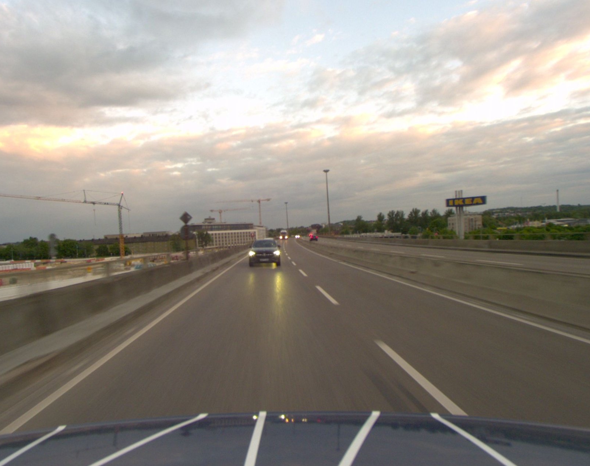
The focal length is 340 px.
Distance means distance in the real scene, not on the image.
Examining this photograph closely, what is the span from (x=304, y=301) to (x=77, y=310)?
16.9ft

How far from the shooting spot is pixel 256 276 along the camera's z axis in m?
15.0

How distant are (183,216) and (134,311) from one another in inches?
295

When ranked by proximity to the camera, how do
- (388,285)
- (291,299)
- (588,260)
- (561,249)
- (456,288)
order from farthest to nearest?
(561,249), (588,260), (388,285), (456,288), (291,299)

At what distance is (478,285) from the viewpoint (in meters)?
9.29

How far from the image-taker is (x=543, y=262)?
647 inches

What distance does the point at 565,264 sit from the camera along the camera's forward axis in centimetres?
1476

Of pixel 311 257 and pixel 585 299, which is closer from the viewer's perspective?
pixel 585 299

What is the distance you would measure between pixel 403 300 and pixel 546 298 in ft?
9.37

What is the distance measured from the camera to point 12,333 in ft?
13.3

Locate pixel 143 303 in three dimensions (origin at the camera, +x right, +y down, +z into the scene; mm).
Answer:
(-3753, 1750, 7888)

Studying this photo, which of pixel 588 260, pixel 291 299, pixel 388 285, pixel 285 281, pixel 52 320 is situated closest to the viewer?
pixel 52 320

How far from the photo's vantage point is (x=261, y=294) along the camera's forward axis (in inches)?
388

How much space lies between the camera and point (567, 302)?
264 inches

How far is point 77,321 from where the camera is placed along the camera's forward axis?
550 cm

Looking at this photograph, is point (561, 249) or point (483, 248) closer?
point (561, 249)

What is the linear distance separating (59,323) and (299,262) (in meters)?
18.1

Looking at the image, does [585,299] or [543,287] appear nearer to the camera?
[585,299]

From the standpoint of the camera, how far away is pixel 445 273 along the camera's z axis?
433 inches

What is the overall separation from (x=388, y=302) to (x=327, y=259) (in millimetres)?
15703

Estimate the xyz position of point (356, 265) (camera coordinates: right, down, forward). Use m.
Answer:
(3.33, 1.82, 18.85)

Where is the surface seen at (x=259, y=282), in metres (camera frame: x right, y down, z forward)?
(-1.42, 1.91, 12.70)

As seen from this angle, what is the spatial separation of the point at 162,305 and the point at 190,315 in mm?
1128
